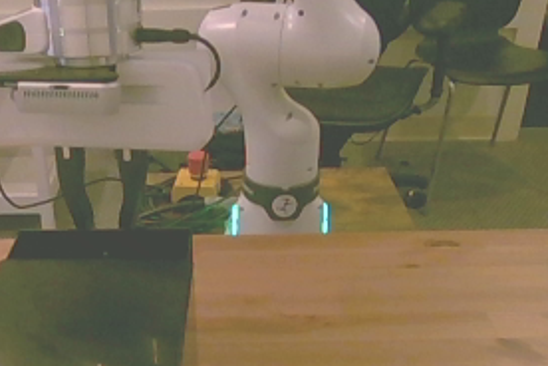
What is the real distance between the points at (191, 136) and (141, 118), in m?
0.044
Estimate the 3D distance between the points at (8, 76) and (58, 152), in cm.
7.5
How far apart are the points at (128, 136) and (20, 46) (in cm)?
11.1
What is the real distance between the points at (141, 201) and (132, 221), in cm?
2.0
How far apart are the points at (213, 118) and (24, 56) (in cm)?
16.2
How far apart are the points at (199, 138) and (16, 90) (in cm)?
16.5
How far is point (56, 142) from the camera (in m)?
0.672
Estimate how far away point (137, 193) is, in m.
0.678
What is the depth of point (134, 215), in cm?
68.9
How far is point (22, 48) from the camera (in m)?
0.625
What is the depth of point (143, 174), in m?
0.676
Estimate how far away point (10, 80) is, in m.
0.657
